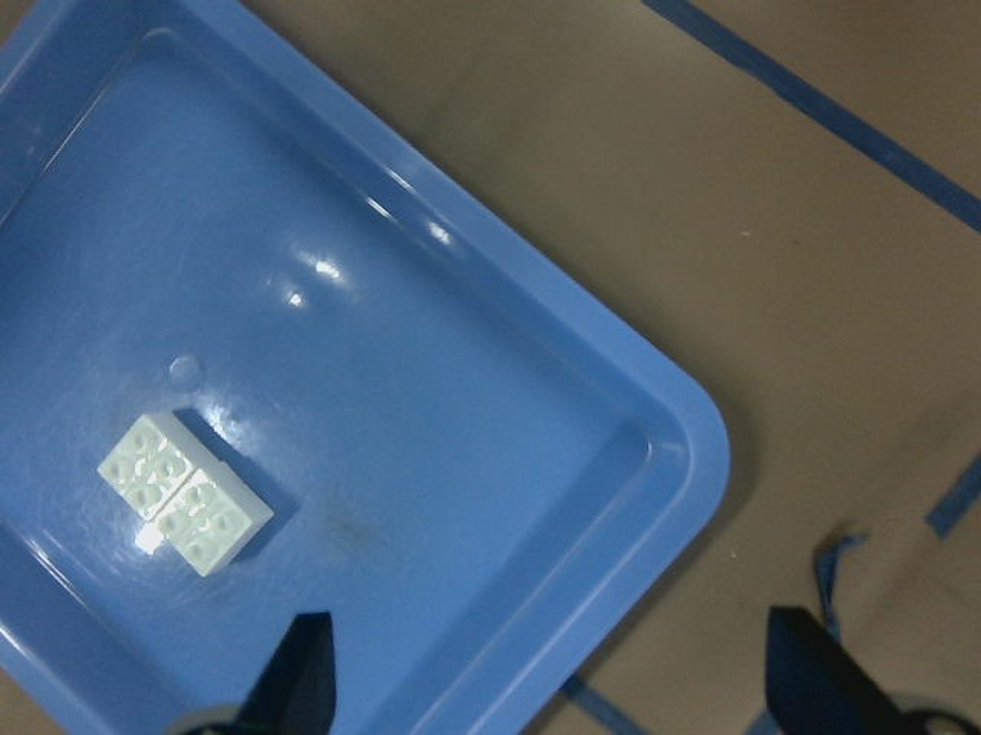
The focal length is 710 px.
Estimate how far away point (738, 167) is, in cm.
29.2
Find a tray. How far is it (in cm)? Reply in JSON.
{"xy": [482, 463], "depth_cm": 31.6}
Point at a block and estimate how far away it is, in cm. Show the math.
Position in the image: (212, 516)
Endpoints: (178, 549), (243, 484)
Apparent span = √((243 - 178)² + (549 - 484)²) = 92 px
True span ≈ 4.1 cm
Distance from the camera = focal length × true span / apparent span = 710 × 4.1 / 92 = 31.6 cm
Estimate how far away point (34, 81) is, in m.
0.318
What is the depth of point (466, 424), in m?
0.316
